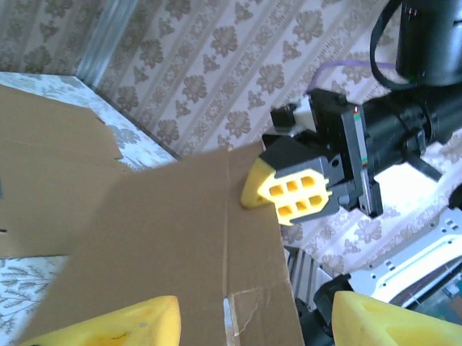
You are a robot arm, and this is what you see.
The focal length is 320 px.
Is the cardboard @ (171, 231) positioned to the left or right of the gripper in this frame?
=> Left.
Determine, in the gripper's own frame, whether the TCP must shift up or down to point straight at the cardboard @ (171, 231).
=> Down.
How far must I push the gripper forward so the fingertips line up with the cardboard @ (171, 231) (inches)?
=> About 5.4 inches.
